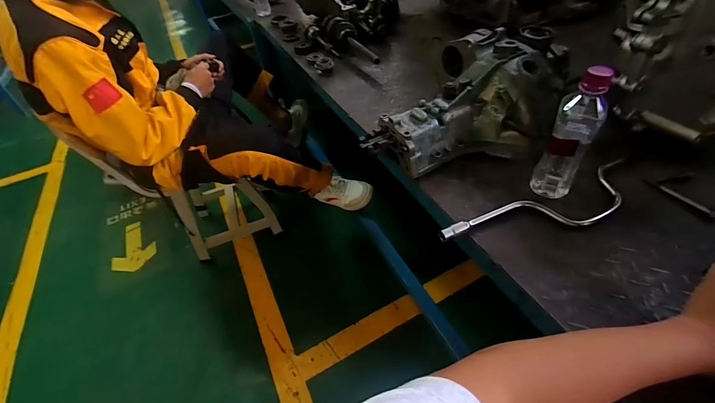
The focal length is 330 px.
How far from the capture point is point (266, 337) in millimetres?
1166

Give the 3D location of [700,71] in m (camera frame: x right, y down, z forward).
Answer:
(0.495, -0.187, 0.477)

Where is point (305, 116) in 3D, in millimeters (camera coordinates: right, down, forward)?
(-255, -415, 1608)

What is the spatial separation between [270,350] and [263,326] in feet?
0.33

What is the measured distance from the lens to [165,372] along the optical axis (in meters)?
1.13

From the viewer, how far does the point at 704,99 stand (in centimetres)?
49.3

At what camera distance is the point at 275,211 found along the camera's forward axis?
4.833 feet

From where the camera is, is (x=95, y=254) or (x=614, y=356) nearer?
(x=614, y=356)

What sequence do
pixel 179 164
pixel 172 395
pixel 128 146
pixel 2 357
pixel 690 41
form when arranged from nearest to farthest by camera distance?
pixel 690 41, pixel 128 146, pixel 179 164, pixel 172 395, pixel 2 357

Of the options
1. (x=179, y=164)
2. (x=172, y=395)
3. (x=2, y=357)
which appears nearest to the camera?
(x=179, y=164)

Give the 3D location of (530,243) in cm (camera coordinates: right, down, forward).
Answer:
(26.7, 6.4, 51.1)

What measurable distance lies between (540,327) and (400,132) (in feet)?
1.16

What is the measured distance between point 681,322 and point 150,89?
110.3cm

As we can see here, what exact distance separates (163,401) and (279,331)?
411 millimetres

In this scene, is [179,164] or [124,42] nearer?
[124,42]

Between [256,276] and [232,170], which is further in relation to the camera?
[256,276]

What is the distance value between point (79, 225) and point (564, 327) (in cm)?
209.0

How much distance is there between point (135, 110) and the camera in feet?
2.61

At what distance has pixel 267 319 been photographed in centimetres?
122.4

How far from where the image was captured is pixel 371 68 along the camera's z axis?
94.0cm

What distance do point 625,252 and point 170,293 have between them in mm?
1489

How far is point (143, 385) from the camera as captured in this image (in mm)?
1107

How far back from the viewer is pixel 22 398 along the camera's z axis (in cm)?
110.1
